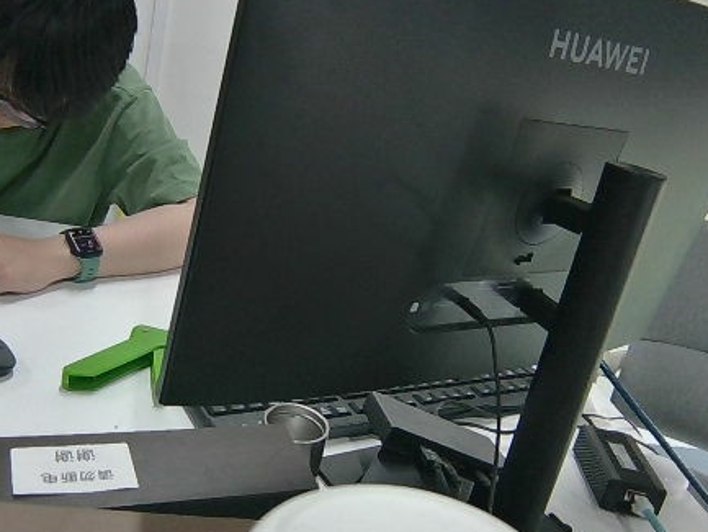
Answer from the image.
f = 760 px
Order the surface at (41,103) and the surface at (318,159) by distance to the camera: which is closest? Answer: The surface at (318,159).
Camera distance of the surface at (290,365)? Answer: 51.4 cm.
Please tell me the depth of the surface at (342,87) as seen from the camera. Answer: 42.7 cm.
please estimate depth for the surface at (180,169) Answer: 104.0 cm.
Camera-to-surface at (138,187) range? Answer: 103.0 cm.
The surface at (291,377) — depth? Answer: 52.0 cm.
